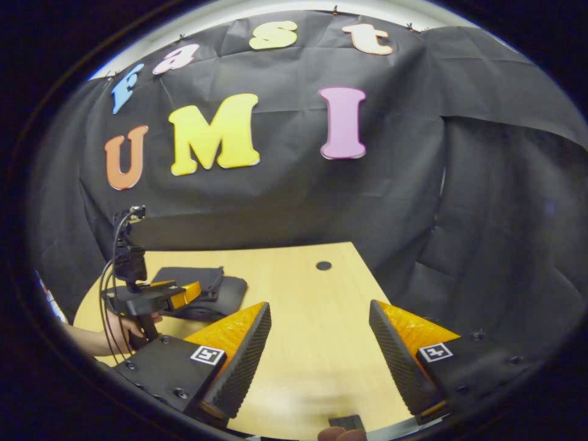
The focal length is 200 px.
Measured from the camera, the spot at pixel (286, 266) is 659 millimeters away.
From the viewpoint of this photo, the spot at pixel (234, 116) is 586 millimeters away.
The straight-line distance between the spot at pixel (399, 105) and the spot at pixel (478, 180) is 477 millimeters.
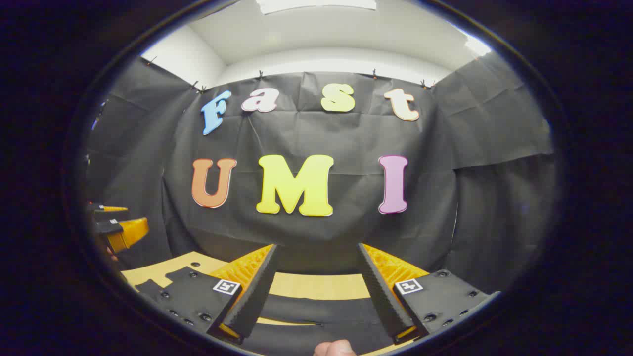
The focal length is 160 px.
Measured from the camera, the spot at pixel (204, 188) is 670 millimeters away.
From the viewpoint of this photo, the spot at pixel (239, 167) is 710 millimeters away.
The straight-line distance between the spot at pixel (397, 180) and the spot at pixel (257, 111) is 854 millimeters.
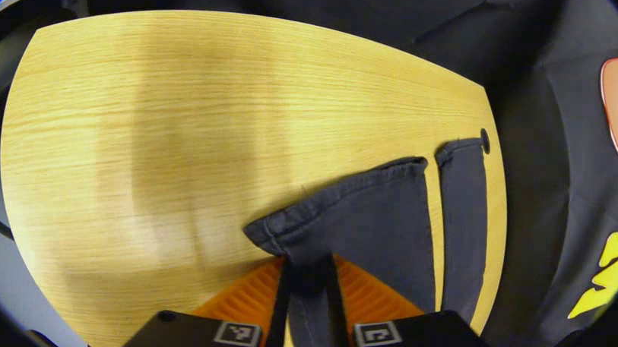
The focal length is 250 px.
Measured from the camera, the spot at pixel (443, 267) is 266 millimeters away.
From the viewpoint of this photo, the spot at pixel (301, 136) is 160 millimeters away.
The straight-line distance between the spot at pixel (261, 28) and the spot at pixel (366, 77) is 106 millimeters.
